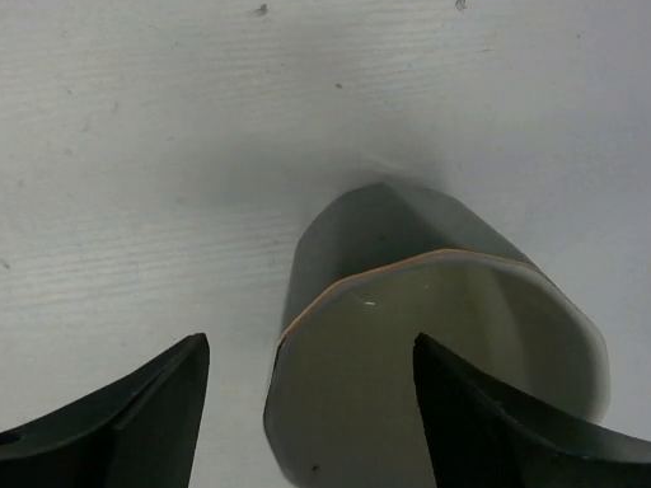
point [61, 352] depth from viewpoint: 9.5 inches
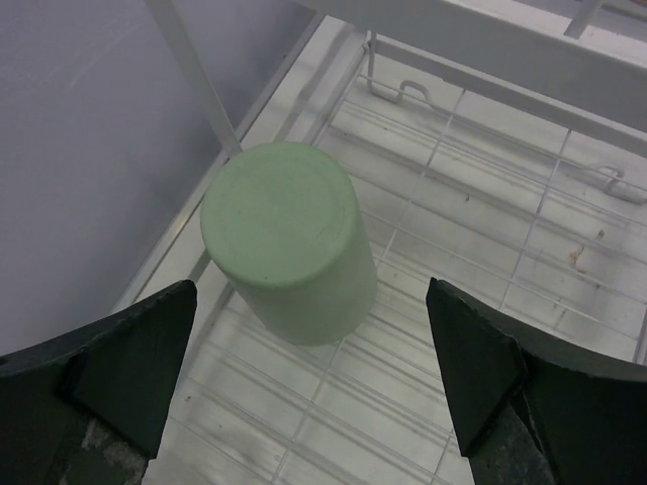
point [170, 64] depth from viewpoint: 11.7 inches
